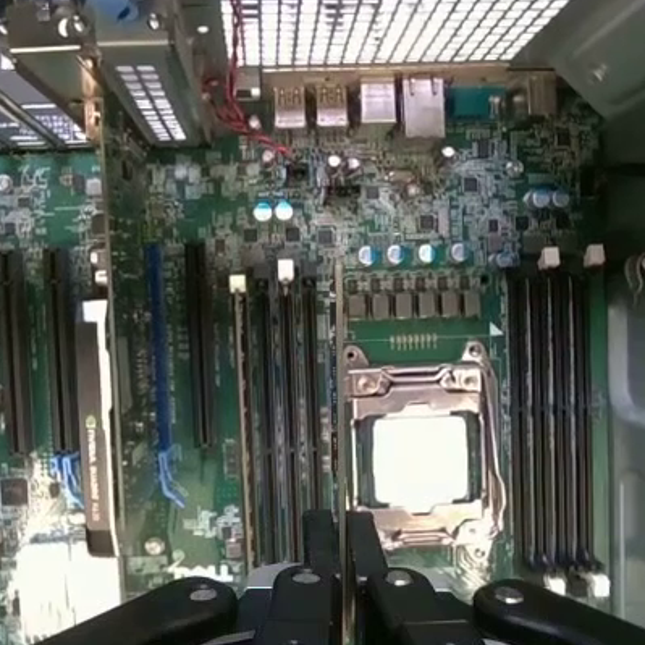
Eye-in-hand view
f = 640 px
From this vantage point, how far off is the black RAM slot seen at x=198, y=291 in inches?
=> 11.1 in
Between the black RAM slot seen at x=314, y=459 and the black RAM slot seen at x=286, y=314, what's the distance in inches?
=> 2.6 in
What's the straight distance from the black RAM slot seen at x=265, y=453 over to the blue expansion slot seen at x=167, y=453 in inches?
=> 1.7 in
